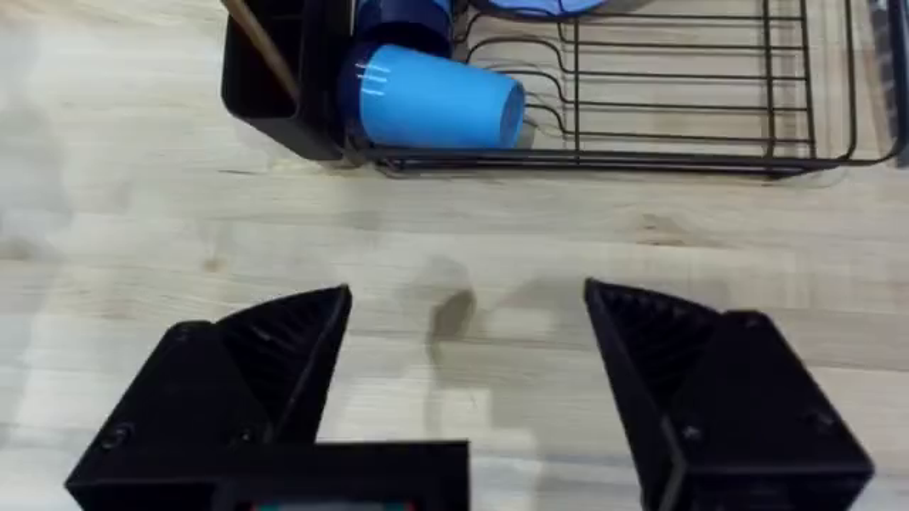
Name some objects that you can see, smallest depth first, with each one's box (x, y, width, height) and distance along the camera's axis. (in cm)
- black utensil holder: [222, 0, 129, 162]; 34.5 cm
- wooden stick: [222, 0, 79, 104]; 36.0 cm
- light blue cup: [338, 45, 188, 104]; 36.1 cm
- black wire dish rack: [352, 0, 557, 177]; 44.8 cm

